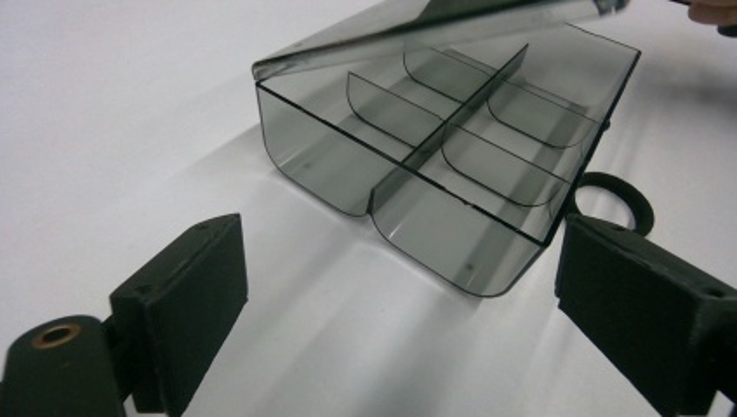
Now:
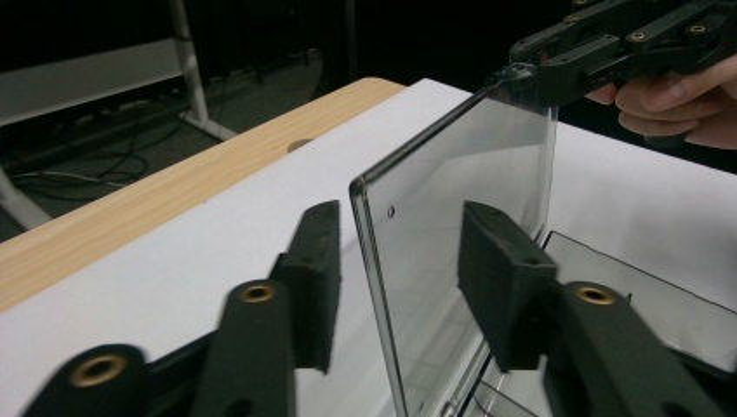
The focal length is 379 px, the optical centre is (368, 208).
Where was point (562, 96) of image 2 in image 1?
moved
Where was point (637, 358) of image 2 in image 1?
on the gripper
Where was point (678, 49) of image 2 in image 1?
out of view
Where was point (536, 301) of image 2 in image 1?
on the gripper
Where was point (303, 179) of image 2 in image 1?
out of view
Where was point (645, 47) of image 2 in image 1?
out of view
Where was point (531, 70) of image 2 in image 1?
moved
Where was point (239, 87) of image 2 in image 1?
out of view
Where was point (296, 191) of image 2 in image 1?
out of view
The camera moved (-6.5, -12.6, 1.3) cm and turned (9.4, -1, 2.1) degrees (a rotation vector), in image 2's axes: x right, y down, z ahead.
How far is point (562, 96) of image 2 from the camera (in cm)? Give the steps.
Match in image 1: it moved, so can't triangulate
Estimated depth ≈ 19.1 cm
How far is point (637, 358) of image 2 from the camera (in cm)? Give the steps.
Match in image 1: it moves with the camera, so can't triangulate
Estimated depth ≈ 5.0 cm
